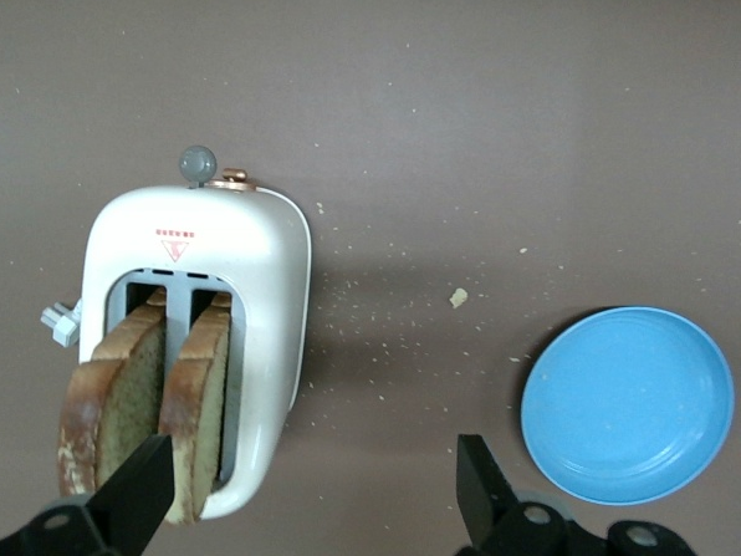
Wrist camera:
With the camera's leftward direction counted as positive, is the sideways correction the gripper needs to line up with the toaster negative or positive? Answer: Positive.
Suppose a grasp at the current spot misses the toaster. Seen from the camera, which side of the empty grasp is the toaster on, left or right? Answer: Left.
Relative to the blue plate at [625, 418], is steering to the right a move away from or toward it? Answer: Toward.
